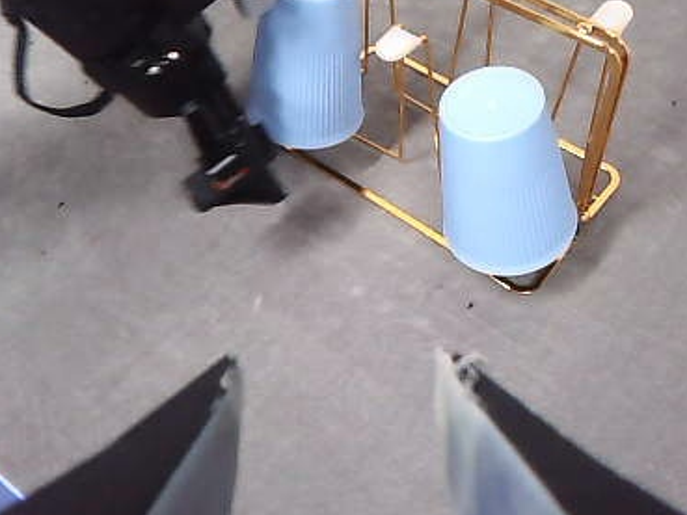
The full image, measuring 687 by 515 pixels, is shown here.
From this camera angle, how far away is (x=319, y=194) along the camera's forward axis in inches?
23.33

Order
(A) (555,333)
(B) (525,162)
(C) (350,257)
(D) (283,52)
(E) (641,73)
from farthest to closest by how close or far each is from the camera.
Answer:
1. (E) (641,73)
2. (C) (350,257)
3. (A) (555,333)
4. (D) (283,52)
5. (B) (525,162)

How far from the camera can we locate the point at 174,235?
57.9cm

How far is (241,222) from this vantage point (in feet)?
1.912

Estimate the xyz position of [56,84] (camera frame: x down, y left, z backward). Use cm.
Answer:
(-13.7, 22.7, -66.3)

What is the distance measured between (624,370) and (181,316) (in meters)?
0.278

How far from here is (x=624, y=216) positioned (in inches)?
22.39

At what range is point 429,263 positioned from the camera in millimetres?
557

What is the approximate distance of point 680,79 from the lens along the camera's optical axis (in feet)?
2.069

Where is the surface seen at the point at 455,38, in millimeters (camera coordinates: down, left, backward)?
(-177, -90, -667)

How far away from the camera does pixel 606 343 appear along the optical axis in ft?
1.703

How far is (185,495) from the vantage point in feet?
0.316

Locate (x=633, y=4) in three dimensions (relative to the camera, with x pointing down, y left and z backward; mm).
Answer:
(-207, -237, -676)

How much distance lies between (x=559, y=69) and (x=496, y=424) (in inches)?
22.95

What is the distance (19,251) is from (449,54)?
0.353 meters

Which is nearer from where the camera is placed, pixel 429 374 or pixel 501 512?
pixel 501 512

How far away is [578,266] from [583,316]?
0.038 meters

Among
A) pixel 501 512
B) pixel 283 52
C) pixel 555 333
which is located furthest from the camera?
pixel 555 333

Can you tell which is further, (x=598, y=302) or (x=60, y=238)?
(x=60, y=238)

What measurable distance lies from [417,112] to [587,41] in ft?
0.677

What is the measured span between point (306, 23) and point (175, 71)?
0.089 m

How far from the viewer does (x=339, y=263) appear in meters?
0.561

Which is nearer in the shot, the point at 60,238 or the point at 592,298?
the point at 592,298
